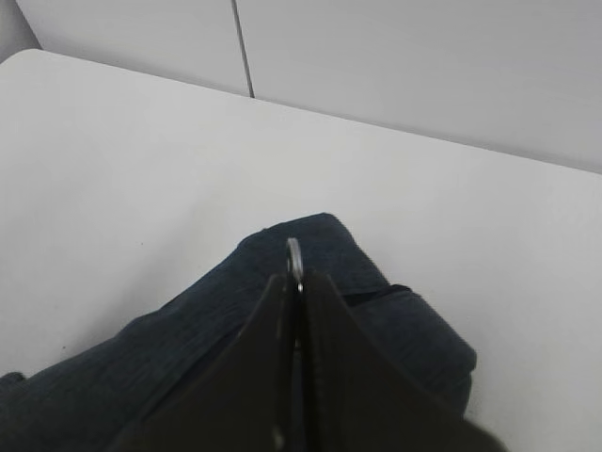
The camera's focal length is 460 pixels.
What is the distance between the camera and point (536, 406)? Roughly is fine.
32 cm
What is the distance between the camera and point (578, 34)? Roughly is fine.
38 cm
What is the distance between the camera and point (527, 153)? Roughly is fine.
49 cm
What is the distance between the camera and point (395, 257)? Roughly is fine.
41 cm
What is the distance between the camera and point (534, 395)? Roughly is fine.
32 cm
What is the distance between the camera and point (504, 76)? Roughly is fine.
43 cm
